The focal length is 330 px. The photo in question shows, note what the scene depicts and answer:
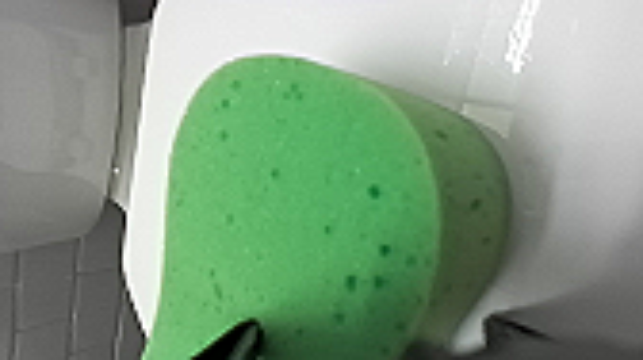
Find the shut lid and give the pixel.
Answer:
(579, 193)

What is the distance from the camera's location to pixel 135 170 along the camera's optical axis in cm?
30.7

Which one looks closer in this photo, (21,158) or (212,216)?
(212,216)

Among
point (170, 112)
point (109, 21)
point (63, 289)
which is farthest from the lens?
point (63, 289)

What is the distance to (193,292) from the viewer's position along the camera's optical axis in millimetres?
123

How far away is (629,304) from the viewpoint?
0.305ft

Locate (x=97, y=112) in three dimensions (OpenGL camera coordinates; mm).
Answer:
(-232, 76, -359)

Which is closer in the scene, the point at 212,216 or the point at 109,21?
the point at 212,216

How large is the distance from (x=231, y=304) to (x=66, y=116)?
0.344m

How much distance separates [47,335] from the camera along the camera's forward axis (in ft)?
1.828

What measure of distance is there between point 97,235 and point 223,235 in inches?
22.88

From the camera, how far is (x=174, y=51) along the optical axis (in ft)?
0.921

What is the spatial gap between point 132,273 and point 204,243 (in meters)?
0.240

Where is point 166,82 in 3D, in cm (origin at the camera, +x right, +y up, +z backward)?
(-12.6, 8.7, -28.8)

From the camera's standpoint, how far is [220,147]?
0.112m

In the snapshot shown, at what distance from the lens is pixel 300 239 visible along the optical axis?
9.1 cm

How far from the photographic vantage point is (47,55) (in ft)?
1.059

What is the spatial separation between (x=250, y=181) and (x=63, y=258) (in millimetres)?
603
